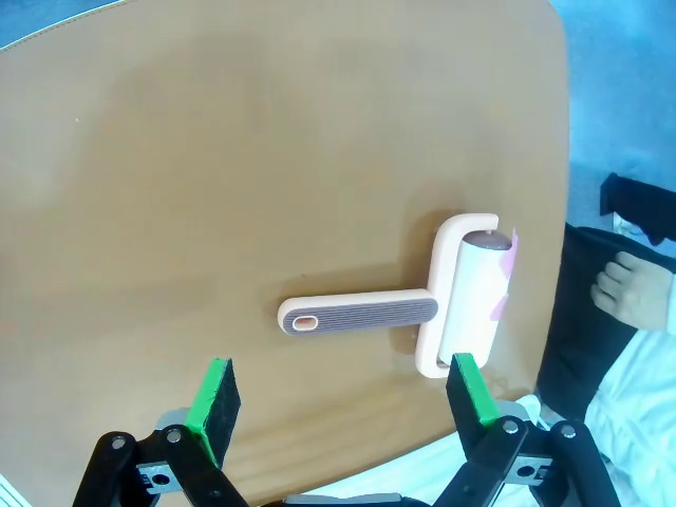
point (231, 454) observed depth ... 29.0 centimetres
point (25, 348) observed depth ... 19.9 centimetres
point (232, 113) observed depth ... 20.0 centimetres
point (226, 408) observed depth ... 12.2 centimetres
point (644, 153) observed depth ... 157.7 centimetres
